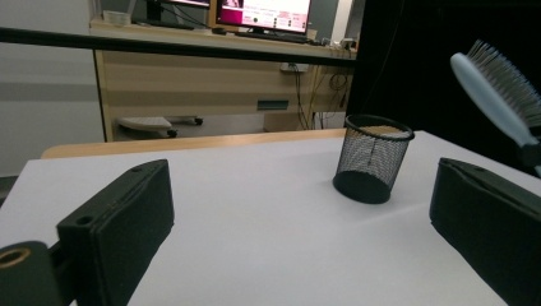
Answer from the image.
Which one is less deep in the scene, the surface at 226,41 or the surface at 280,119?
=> the surface at 226,41
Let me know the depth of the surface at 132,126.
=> 1.88 metres
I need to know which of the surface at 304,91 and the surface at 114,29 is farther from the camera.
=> the surface at 304,91
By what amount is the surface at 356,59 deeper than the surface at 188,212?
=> 1.18 metres
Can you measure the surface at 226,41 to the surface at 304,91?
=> 0.59 metres
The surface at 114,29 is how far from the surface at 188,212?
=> 1.16 metres
